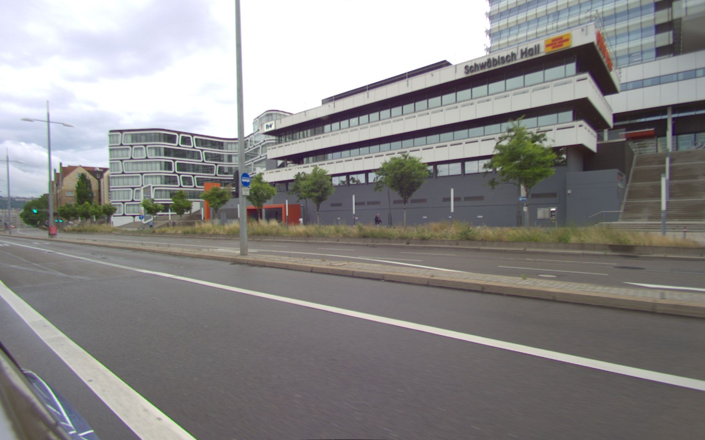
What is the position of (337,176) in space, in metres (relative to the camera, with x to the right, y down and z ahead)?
(-1.41, -6.09, 54.60)

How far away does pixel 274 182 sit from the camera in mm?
63431

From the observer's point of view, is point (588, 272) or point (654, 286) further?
point (588, 272)

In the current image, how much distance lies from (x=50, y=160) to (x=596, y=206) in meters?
55.3

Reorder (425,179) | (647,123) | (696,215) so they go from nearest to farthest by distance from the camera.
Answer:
(425,179)
(696,215)
(647,123)

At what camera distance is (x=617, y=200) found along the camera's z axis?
31692mm

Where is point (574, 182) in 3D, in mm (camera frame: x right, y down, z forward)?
(20966, -3215, 33756)

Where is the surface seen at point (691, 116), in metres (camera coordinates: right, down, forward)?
(46.09, -13.28, 48.99)

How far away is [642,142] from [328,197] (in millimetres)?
54908

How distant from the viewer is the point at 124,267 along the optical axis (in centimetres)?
1549

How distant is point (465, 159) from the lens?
134 feet

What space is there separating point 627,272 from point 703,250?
5.72 metres

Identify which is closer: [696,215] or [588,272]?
[588,272]

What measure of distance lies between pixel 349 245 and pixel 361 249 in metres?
1.41

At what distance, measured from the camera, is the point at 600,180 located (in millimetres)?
32469

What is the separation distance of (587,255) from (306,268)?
12.5 meters

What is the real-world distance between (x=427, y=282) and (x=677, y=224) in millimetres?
30195

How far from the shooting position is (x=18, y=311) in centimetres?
739

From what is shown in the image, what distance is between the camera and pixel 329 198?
32.3m

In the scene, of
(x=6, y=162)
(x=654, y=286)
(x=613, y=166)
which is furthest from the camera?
(x=6, y=162)

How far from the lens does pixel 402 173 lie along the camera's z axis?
2428 centimetres

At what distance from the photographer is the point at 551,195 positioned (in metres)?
36.3

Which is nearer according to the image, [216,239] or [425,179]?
[425,179]
